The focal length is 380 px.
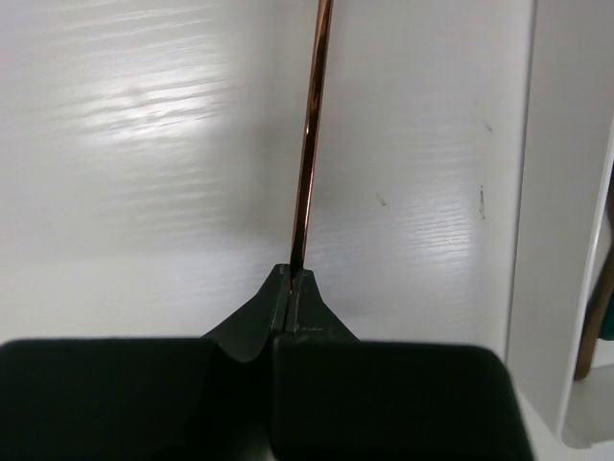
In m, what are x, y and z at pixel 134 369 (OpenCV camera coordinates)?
(-0.015, 0.012, 0.032)

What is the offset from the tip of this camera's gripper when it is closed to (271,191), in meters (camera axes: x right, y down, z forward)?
(-0.009, -0.034, 0.005)

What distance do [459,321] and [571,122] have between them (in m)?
0.106

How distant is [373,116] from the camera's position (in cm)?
14.6

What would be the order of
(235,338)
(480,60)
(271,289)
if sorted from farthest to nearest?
(480,60) → (271,289) → (235,338)

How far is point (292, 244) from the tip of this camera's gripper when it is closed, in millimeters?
19

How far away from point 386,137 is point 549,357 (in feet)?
0.401

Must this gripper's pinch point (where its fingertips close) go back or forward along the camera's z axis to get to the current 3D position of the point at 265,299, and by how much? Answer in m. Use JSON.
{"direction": "back", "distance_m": 0.042}

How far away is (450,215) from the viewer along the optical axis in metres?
0.168

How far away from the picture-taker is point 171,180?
0.149 meters

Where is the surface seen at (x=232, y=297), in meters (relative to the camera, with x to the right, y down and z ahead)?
(-0.034, 0.029, 0.174)

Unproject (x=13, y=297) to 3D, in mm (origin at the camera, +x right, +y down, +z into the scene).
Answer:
(-128, 28, 163)

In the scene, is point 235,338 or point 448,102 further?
point 448,102

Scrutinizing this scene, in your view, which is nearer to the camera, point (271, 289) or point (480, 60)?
point (271, 289)

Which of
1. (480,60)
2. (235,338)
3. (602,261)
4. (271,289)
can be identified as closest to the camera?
(235,338)

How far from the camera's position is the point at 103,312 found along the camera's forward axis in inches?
6.72

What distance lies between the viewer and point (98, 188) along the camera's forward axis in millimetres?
147

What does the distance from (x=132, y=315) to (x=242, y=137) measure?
9.7 centimetres

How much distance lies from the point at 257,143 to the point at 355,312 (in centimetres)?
9.3

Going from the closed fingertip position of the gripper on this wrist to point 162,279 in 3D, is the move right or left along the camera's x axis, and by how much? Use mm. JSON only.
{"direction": "left", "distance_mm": 58}

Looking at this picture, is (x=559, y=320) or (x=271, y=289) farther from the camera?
(x=559, y=320)

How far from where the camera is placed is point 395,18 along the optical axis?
13.3 centimetres

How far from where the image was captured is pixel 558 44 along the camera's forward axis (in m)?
0.129

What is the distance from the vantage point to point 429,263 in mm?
177

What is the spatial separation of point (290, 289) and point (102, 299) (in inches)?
3.98

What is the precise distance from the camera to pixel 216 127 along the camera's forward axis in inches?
5.60

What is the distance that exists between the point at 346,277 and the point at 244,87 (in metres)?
0.093
